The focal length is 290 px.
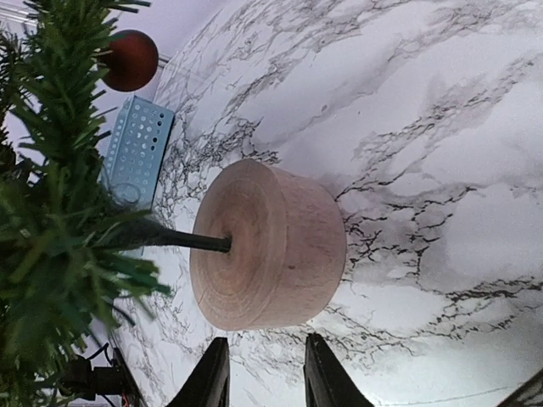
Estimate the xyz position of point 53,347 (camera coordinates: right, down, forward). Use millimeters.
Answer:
(-87, 60, 88)

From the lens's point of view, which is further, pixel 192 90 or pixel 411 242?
pixel 192 90

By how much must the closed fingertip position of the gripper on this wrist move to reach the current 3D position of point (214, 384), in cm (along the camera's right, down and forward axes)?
(-1.5, -0.2, -2.5)

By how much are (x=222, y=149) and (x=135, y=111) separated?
9.04 inches

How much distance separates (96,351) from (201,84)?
0.673 meters

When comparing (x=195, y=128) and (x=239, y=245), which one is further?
(x=195, y=128)

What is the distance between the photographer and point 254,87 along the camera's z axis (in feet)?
0.959

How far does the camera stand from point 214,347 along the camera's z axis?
82mm

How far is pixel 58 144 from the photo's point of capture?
10.2cm

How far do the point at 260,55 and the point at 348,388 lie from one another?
31.8 cm

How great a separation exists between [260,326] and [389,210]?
0.315 ft

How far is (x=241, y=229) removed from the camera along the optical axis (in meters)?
0.170

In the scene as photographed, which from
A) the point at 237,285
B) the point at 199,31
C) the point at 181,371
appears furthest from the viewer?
the point at 199,31

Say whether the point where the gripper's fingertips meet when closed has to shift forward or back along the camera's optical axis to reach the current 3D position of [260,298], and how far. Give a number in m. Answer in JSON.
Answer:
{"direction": "forward", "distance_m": 0.050}

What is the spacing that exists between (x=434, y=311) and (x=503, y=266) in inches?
1.56

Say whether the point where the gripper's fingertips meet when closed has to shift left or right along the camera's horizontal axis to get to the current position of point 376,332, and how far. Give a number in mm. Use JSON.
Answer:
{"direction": "right", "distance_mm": 59}

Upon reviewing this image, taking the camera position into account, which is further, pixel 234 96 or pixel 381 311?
pixel 234 96

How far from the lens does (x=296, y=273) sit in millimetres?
143

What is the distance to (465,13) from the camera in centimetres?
12.2

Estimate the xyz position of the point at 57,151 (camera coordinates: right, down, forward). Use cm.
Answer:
(-8.8, -2.1, 10.2)

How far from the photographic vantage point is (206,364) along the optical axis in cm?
7.4

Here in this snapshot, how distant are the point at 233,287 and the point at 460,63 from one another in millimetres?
184

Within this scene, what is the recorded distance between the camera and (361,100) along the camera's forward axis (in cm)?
18.0

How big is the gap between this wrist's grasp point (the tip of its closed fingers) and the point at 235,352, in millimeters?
157

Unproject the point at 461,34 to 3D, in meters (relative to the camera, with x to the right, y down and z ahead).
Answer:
(0.115, -0.097, 0.124)

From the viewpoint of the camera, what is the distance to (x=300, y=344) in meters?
0.177

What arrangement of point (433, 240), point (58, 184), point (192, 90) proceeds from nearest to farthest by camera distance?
point (58, 184) → point (433, 240) → point (192, 90)
